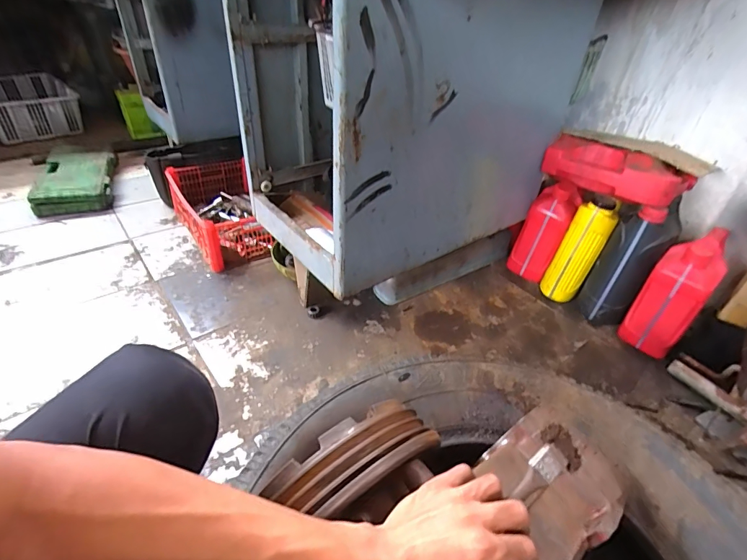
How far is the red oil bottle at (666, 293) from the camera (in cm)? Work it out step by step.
Edge pixels: (720, 227), (636, 348)
True span: about 34.2 cm
Span in pixels = sqrt((720 - 636)^2 + (348 - 227)^2) = 147 px
Focal length: about 400 px
Depth = focal length * true span / span in pixels = 400 * 34.2 / 147 = 93.1 cm
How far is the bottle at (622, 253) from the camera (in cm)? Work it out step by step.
Edge pixels: (681, 197), (590, 323)
True span: about 39.0 cm
Span in pixels = sqrt((681 - 590)^2 + (323 - 197)^2) = 155 px
Depth = focal length * true span / span in pixels = 400 * 39.0 / 155 = 100.6 cm
